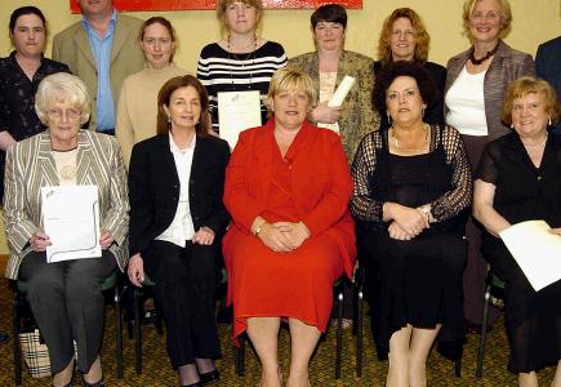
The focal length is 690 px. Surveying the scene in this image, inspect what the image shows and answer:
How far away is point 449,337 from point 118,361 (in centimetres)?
167

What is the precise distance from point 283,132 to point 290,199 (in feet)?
1.13

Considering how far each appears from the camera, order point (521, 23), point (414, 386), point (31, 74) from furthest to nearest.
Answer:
1. point (521, 23)
2. point (31, 74)
3. point (414, 386)

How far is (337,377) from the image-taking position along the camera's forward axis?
3515 millimetres

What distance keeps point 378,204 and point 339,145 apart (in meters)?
0.36

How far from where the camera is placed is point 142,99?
12.7 feet

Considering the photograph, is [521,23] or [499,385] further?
[521,23]

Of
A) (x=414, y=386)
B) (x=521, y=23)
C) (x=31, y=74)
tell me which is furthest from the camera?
(x=521, y=23)

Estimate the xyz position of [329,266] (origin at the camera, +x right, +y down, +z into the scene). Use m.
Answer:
(0.23, 0.34, 3.22)

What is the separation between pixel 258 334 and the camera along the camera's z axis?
3226mm

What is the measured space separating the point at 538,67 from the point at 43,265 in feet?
9.47

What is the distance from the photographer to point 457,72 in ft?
12.9

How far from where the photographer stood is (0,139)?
376 cm

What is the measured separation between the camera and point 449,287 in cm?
318

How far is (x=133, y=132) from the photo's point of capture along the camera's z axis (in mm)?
3933

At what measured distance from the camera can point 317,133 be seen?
3447mm

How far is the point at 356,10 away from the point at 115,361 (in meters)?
2.91

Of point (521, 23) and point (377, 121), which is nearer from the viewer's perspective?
point (377, 121)

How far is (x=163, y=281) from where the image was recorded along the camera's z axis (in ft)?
10.9

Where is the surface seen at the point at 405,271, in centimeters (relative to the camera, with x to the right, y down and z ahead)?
(58, 36, 317)

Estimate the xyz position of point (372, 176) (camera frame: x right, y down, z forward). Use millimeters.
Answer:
(459, -87, 3450)

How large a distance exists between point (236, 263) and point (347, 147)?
3.44 feet
